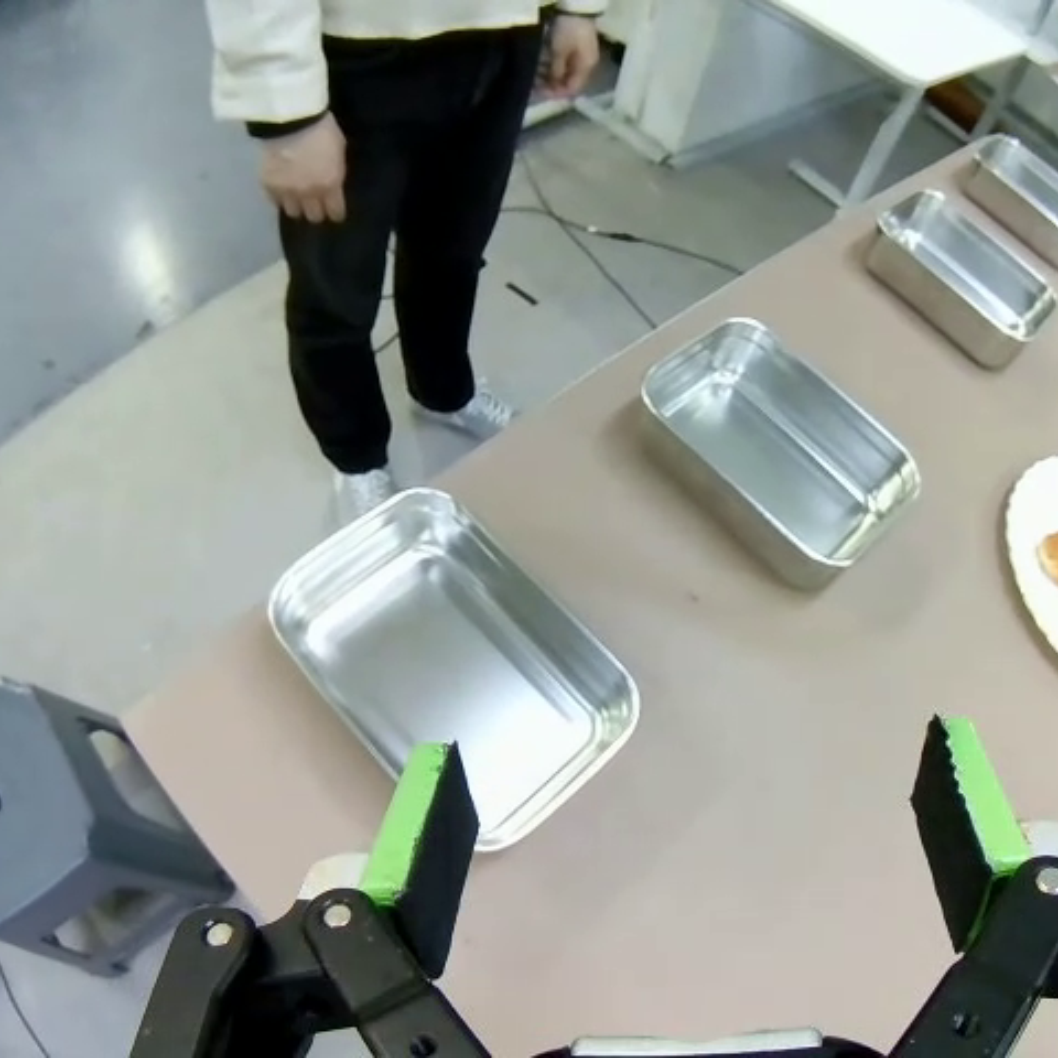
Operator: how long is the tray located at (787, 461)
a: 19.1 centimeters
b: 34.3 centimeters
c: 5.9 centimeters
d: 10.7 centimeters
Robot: a: 19.1 centimeters
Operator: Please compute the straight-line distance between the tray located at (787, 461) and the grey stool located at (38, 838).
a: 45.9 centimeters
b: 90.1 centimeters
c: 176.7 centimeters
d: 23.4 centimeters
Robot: b: 90.1 centimeters
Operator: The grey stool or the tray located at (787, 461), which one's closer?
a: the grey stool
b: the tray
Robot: b: the tray
